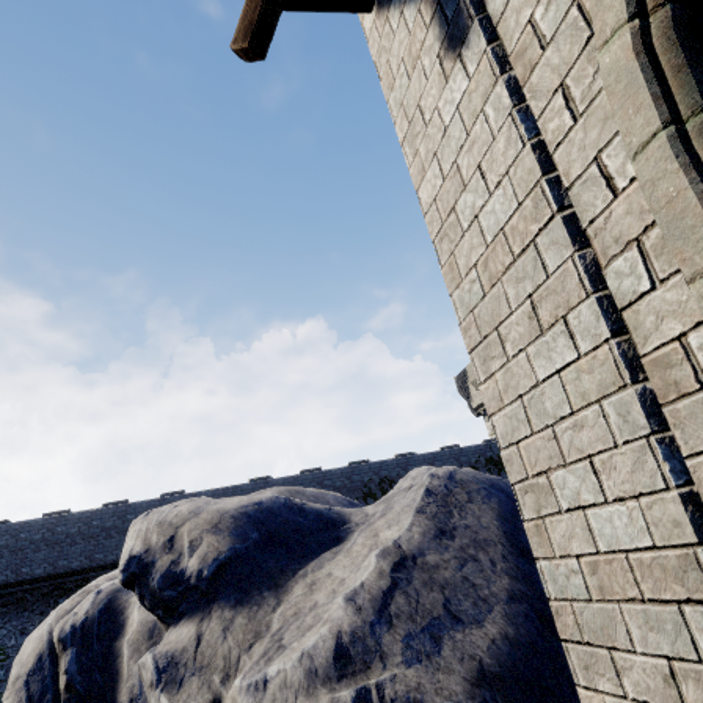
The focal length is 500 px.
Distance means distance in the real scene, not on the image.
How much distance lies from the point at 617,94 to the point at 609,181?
0.44 m

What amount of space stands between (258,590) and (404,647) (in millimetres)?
1221

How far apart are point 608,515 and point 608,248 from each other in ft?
3.34

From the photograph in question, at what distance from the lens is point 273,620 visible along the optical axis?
2.98 meters

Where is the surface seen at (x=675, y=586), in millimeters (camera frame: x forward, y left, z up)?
(1737, -1101, -815)

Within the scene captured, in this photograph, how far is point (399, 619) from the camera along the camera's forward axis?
269cm

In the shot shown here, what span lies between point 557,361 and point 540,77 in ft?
3.82

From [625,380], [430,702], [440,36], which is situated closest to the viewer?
[625,380]

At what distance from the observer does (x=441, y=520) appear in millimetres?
3801

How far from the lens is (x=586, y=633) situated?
84.6 inches

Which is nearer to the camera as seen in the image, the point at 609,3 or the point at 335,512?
the point at 609,3

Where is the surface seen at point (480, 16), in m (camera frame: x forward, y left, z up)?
(2.60, -0.58, 1.52)

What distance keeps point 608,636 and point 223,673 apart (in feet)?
6.73

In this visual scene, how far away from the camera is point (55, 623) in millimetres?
4438

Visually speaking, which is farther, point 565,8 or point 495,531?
point 495,531

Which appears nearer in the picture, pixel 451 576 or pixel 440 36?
pixel 440 36

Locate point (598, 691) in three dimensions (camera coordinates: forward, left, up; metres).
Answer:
(2.10, -1.06, -1.47)

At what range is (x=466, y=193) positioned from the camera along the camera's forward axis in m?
2.79

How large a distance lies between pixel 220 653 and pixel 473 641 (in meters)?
1.50

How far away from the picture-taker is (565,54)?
2153 millimetres

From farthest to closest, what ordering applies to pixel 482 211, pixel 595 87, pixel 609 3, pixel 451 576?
pixel 451 576 → pixel 482 211 → pixel 595 87 → pixel 609 3

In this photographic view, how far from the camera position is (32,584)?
19485 mm

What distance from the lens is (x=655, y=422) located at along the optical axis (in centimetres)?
181
